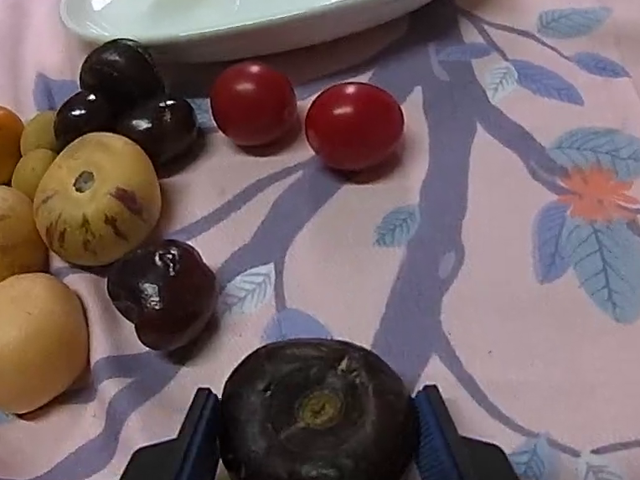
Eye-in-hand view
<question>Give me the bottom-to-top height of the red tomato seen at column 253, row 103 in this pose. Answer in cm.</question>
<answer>2.9 cm.</answer>
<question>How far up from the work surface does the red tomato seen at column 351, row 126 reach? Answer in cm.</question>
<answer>2.5 cm.</answer>
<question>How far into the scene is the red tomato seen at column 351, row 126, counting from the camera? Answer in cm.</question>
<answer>15.8 cm.</answer>
